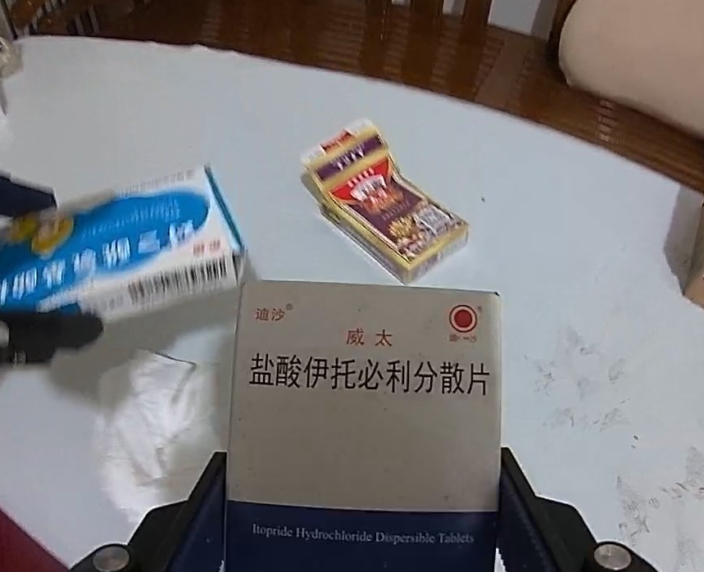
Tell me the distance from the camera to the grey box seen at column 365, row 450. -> 0.101 metres
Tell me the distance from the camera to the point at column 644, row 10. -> 0.793 metres
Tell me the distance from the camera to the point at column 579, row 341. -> 0.299 metres
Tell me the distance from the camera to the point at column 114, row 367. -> 0.290 metres
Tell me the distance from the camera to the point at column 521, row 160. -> 0.408 metres
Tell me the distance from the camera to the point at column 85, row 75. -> 0.521 metres
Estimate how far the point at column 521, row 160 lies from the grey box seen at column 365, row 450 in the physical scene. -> 0.367 metres
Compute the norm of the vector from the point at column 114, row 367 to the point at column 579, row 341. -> 0.296 metres
